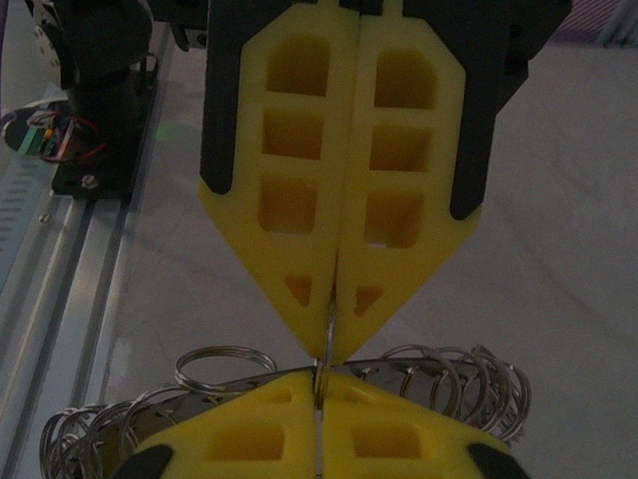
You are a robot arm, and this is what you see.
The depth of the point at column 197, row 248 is 0.38 m.
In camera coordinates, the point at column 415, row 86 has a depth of 0.08 m.
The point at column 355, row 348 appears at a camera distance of 0.08 m.
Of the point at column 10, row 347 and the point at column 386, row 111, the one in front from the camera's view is the point at column 386, row 111.
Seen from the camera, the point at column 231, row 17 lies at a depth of 0.07 m.
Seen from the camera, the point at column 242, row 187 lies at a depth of 0.08 m.
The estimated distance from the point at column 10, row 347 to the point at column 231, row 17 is 0.33 m.
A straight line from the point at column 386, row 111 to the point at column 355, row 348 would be 0.04 m long.
